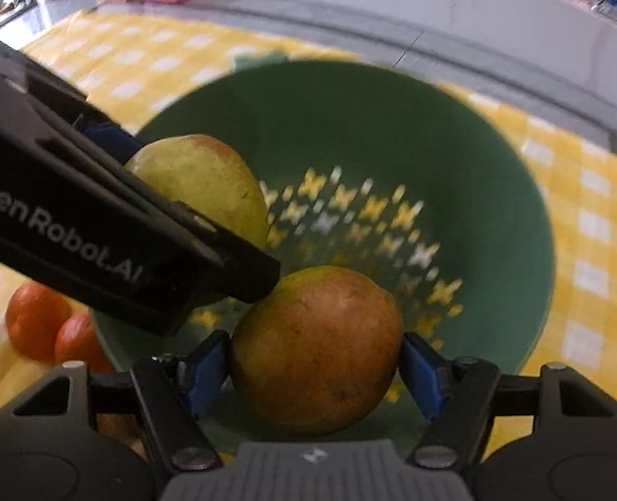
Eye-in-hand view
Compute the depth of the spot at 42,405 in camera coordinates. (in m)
0.069 meters

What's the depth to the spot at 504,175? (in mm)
187 millimeters

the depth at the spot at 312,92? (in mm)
224 millimeters

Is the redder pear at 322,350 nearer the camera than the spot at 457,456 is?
No

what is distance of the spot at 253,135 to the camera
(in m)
0.227 meters

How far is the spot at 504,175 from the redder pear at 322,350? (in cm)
13.6 centimeters

